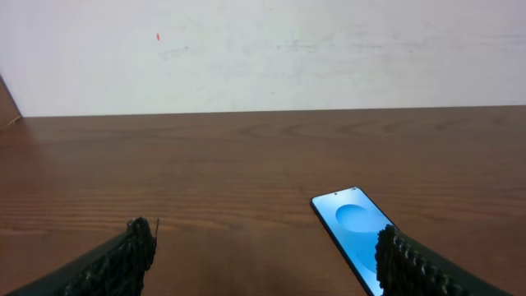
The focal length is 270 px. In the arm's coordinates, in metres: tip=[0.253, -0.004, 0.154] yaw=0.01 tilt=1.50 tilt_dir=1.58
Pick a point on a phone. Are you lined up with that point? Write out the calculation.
Phone: at (353, 219)
Going straight down, the gripper lands: below the picture
Error right in the picture ≈ 0.103 m
Error up in the picture ≈ 0.164 m
Picture right, in the arm's axes = (cos(yaw), sin(yaw)) = (cos(0.01), sin(0.01)) = (1.000, 0.010)
Picture up, in the arm's axes = (-sin(yaw), cos(yaw)) = (-0.010, 1.000)
Move = error right × picture right + error up × picture up = 0.103 × (1.000, 0.010) + 0.164 × (-0.010, 1.000) = (0.101, 0.165) m
New position = tip + move = (0.253, -0.004) + (0.101, 0.165) = (0.354, 0.161) m
Length of the move = √(0.101² + 0.165²) = 0.193 m
Lined up (within 0.02 m)? 0.193 ≥ 0.02, so no
